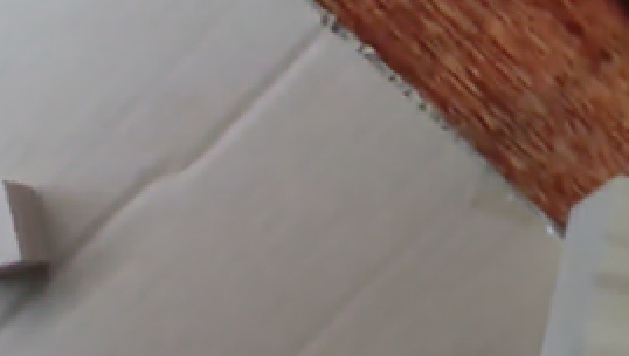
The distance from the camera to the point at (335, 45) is 39.7 cm.
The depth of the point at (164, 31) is 40.4 cm.
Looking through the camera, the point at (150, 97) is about 40.1 cm away.
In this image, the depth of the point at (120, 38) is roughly 40.5 cm.
